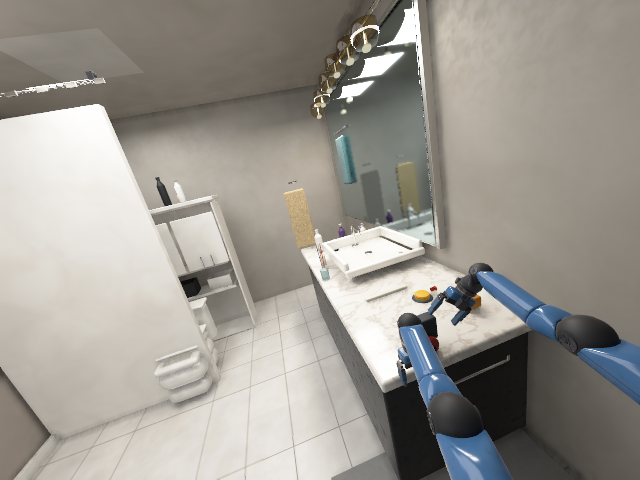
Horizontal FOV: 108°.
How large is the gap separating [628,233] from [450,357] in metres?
0.664

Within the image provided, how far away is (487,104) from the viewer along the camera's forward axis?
99.7 cm

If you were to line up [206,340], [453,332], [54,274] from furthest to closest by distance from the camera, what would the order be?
1. [206,340]
2. [54,274]
3. [453,332]

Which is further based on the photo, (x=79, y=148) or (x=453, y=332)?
(x=79, y=148)

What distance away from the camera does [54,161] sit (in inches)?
58.97

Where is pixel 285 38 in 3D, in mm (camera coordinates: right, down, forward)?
(-271, -1581, 1840)

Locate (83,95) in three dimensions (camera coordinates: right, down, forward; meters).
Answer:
(-1.979, -1.209, 1.962)

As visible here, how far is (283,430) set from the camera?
1.564 metres

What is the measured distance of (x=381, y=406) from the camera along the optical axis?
1086 millimetres

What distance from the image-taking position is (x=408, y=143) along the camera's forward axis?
1.475 metres

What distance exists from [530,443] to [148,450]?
2.363 m

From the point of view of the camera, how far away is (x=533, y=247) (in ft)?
3.215

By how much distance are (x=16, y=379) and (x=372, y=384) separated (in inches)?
101.15

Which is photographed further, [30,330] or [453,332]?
[30,330]

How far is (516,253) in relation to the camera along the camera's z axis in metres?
1.058

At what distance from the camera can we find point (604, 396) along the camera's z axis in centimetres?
88.3

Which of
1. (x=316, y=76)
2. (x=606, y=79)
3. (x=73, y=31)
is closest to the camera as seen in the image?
(x=606, y=79)

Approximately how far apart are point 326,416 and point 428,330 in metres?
1.142

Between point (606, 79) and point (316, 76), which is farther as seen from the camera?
point (316, 76)

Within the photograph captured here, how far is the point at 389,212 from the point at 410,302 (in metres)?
0.897

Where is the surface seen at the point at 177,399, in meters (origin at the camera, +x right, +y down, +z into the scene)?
(-1.174, 1.314, 1.932)

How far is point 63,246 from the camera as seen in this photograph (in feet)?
5.278

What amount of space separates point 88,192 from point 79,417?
5.954 feet
